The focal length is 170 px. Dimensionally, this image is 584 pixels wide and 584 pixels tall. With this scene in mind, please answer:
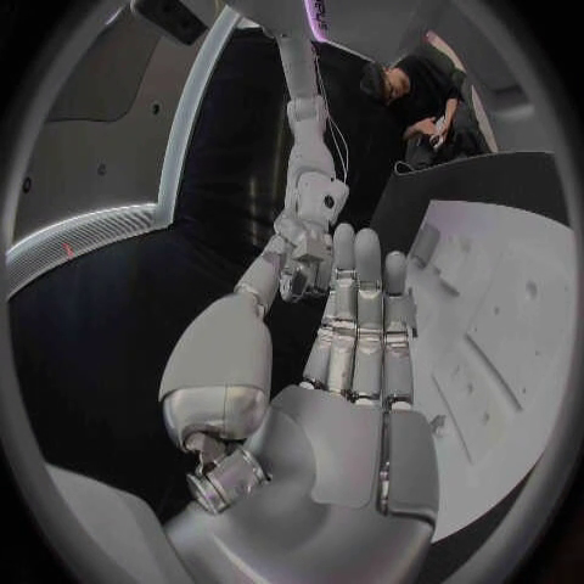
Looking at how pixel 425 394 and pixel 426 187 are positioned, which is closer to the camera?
pixel 425 394

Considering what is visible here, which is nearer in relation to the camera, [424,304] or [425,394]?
[425,394]

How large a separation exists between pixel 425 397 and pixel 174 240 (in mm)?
1809

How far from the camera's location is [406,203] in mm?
399

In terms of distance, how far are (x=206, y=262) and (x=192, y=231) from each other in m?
0.388

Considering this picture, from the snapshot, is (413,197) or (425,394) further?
(413,197)

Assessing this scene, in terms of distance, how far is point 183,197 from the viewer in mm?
1315

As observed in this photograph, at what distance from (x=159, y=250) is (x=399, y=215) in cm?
161.3

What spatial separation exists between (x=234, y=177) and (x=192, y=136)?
57.8 centimetres

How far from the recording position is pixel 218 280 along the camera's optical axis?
48.85 inches

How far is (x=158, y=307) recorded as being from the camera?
79.3cm

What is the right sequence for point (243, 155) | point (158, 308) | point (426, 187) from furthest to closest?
point (243, 155) > point (158, 308) > point (426, 187)

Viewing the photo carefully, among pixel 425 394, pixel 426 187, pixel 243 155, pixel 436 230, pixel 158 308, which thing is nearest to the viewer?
pixel 425 394

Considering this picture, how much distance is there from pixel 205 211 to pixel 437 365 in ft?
5.566

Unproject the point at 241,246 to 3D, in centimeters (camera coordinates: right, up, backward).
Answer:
(-46.6, 32.2, -141.5)

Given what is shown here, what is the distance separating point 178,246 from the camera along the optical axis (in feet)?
4.149

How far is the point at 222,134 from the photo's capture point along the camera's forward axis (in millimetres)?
1055

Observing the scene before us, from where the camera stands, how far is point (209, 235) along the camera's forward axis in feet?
4.670

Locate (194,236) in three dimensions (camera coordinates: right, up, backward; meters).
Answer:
(-1.002, 0.441, -1.454)

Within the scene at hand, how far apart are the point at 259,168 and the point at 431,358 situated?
134.8 cm

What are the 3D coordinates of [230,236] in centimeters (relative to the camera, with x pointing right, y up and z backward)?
(-56.8, 39.5, -139.6)

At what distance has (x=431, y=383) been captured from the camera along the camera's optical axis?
0.564 ft

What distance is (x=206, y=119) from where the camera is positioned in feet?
3.327
